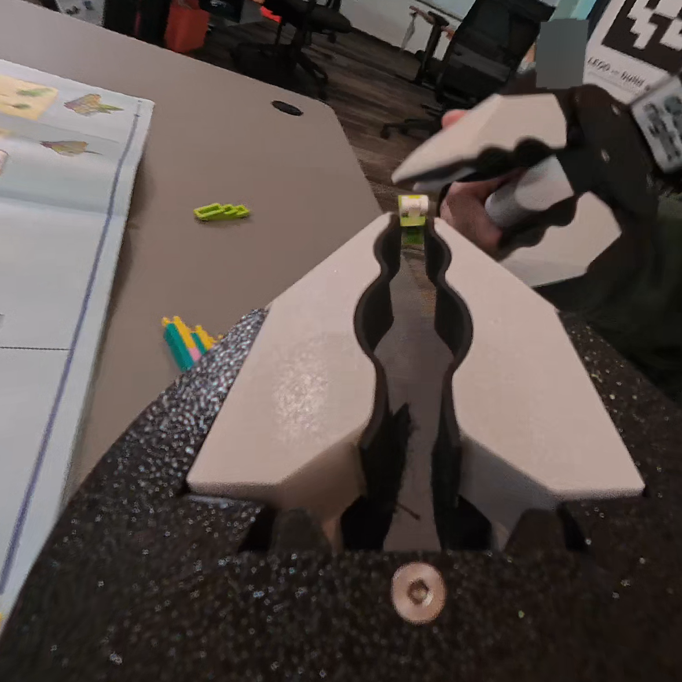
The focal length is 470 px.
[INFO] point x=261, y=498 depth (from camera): 7.0 centimeters.
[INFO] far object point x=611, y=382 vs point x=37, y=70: Point x=37, y=70.
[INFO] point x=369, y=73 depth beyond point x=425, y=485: 407.2 centimeters.
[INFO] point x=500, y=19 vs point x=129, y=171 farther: Point x=500, y=19.
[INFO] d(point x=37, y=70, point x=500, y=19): 265.7 centimeters.
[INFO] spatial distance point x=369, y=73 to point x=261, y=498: 500.8 centimeters.
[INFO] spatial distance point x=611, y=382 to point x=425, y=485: 13.4 centimeters.
